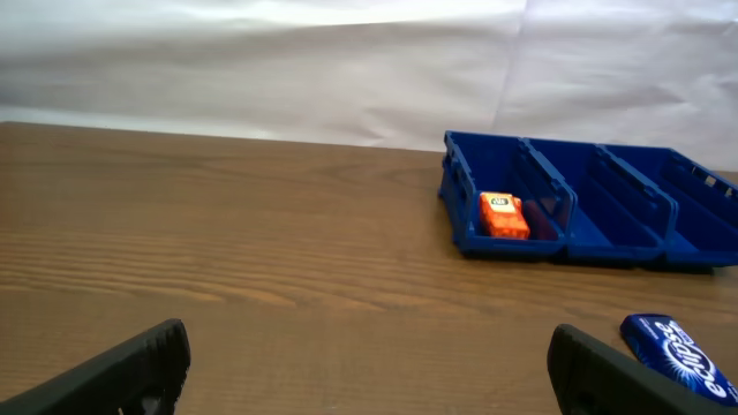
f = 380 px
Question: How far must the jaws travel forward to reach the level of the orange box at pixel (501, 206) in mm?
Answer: 287

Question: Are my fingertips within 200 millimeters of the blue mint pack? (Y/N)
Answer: N

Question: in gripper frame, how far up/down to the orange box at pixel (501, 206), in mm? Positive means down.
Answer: 98

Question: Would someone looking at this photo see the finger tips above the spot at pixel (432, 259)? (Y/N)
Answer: N

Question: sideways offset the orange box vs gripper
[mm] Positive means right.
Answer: 128

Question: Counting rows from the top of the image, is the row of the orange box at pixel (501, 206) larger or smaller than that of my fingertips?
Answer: smaller

